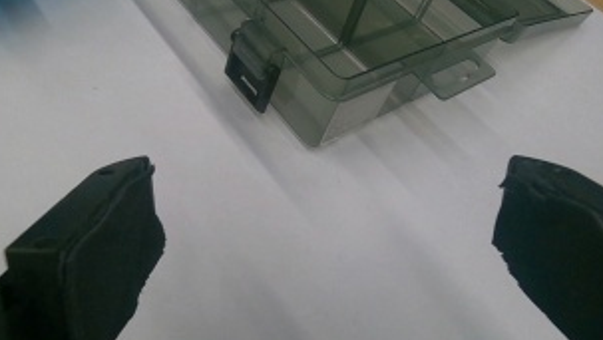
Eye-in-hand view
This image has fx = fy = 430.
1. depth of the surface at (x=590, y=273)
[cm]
Approximately 7.2 centimetres.
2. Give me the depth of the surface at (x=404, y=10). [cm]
The surface at (x=404, y=10) sits about 19.0 centimetres away.
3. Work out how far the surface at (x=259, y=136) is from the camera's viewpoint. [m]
The depth is 0.181 metres.
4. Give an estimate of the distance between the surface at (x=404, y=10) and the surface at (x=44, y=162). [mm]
Somewhere around 158 millimetres.
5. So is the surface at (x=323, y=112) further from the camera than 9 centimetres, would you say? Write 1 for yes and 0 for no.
1
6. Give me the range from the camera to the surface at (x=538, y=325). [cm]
Approximately 16.3 centimetres.
